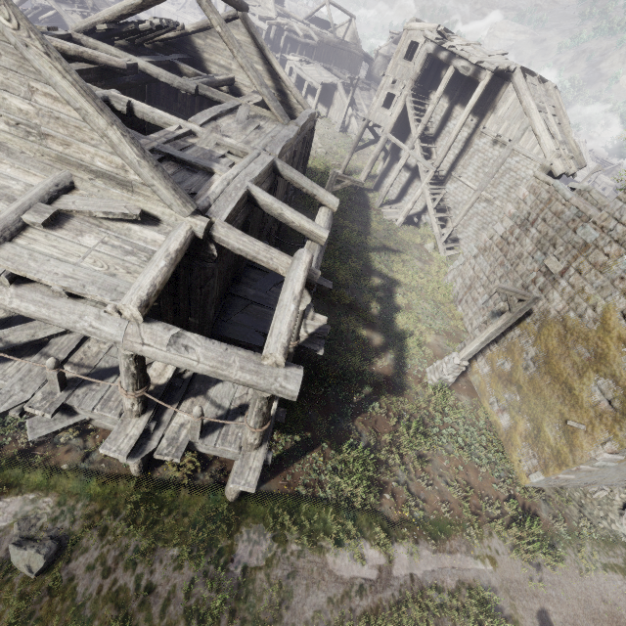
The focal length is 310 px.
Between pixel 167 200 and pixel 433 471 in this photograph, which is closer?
pixel 167 200

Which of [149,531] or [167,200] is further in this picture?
[149,531]

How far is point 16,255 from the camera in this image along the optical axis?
15.4 feet

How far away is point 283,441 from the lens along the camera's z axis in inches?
380

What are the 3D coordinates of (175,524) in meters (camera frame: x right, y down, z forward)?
(-3.21, 4.95, 7.32)

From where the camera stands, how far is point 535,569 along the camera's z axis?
28.9 feet

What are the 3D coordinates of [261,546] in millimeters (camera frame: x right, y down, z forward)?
(-1229, 5581, 7488)

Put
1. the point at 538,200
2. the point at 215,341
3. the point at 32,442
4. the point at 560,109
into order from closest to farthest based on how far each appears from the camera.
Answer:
1. the point at 215,341
2. the point at 32,442
3. the point at 538,200
4. the point at 560,109

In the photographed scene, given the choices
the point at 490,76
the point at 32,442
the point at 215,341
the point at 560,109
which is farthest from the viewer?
the point at 560,109

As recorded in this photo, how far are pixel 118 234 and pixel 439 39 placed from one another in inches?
845

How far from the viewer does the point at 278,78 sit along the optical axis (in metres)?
15.9

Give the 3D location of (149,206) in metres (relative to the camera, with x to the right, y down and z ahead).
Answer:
(-3.09, -2.00, 5.89)

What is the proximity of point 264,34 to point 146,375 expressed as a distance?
43242 millimetres

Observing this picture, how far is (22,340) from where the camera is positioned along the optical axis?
6.31m

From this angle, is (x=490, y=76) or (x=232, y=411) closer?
(x=232, y=411)

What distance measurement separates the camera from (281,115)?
12703 millimetres

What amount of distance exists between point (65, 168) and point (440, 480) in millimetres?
12584

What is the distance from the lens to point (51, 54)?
4.69 meters

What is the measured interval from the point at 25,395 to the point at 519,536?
1319 centimetres

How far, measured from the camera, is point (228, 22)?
14.8 meters

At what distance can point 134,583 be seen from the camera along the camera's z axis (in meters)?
6.47

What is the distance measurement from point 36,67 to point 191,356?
4903 millimetres

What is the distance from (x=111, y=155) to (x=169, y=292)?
2.80 meters
